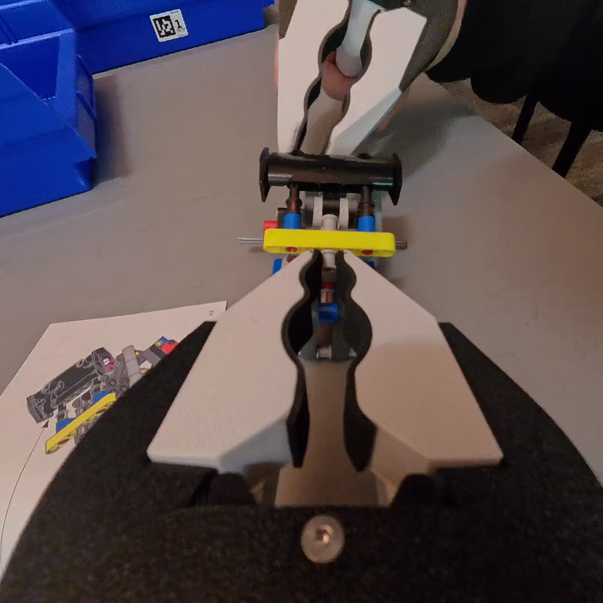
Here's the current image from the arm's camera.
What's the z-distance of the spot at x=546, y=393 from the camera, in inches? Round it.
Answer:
6 in.
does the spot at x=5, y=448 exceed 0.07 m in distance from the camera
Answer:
Yep
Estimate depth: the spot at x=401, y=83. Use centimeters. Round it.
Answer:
Roughly 18 cm.
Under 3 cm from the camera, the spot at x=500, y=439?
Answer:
Nope
